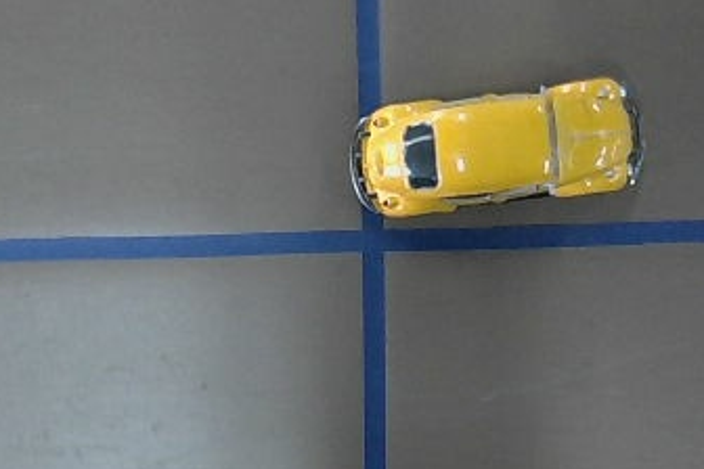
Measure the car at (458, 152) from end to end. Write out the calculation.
True span ≈ 12.5 cm
Edge pixels: (350, 166), (639, 130)
Apparent span = sqrt((639 - 350)^2 + (166 - 130)^2) = 291 px
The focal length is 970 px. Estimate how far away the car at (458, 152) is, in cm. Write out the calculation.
Distance = focal length * true span / apparent span = 970 * 12.5 / 291 = 41.7 cm
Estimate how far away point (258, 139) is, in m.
0.431
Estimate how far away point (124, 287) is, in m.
0.439
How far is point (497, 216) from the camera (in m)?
0.440
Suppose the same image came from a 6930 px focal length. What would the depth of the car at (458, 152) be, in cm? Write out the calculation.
Distance = focal length * true span / apparent span = 6930 * 12.5 / 291 = 297.7 cm
